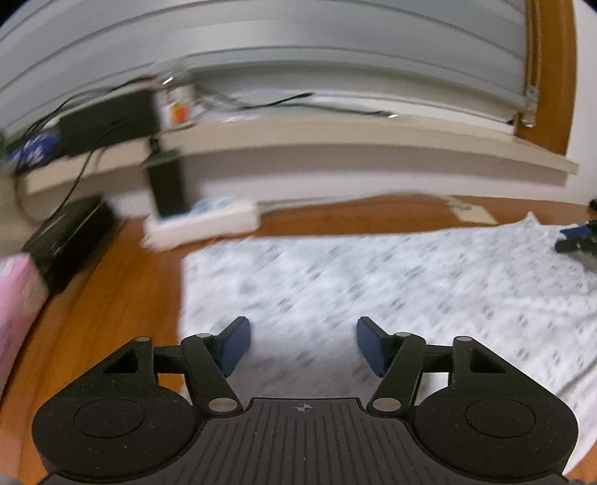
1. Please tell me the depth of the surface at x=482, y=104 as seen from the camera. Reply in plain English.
The z-distance from the camera to the surface at x=482, y=104 is 402 millimetres.
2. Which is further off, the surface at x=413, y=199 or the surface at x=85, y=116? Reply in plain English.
Of the surface at x=413, y=199 and the surface at x=85, y=116, the one farther from the camera is the surface at x=413, y=199.
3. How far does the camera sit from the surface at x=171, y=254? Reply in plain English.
The camera is separated from the surface at x=171, y=254 by 264 millimetres.
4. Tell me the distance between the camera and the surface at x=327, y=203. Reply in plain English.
Measured from the camera, the surface at x=327, y=203 is 349 millimetres away.
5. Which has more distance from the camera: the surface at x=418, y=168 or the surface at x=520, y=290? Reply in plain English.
Depth comparison of the surface at x=520, y=290 and the surface at x=418, y=168: the farther is the surface at x=418, y=168.
